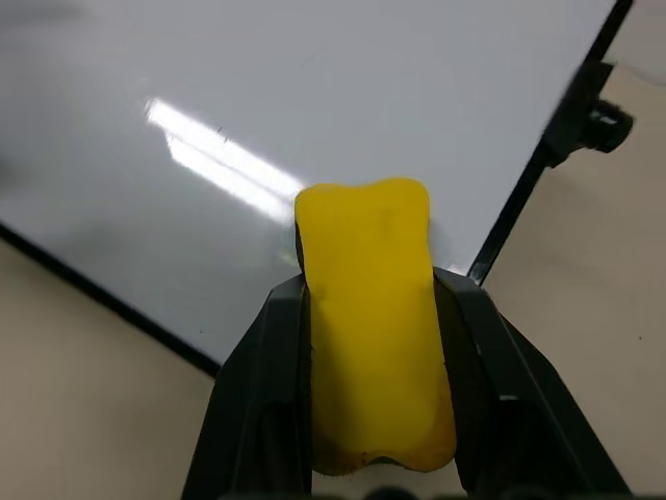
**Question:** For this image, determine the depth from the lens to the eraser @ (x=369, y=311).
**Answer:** approx. 3.5 in

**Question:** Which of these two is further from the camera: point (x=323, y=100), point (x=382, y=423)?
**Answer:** point (x=323, y=100)

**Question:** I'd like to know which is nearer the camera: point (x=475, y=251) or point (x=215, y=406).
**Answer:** point (x=215, y=406)

